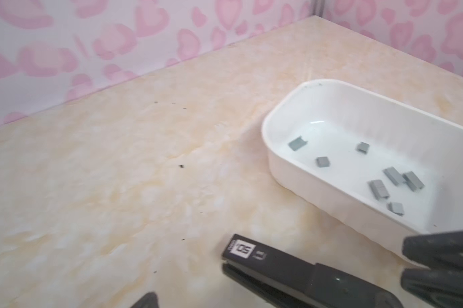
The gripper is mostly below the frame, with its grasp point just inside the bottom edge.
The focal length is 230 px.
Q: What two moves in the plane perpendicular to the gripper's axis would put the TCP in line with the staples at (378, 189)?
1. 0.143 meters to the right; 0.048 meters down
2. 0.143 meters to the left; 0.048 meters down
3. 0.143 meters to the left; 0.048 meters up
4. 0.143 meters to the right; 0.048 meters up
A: 1
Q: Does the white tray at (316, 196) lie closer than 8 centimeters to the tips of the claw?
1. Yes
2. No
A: 2
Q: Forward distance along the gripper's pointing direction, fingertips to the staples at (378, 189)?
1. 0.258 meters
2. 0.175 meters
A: 2
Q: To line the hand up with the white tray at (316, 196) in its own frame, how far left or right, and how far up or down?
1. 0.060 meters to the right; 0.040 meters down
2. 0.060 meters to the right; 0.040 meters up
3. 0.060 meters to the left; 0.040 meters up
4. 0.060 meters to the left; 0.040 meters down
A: 1
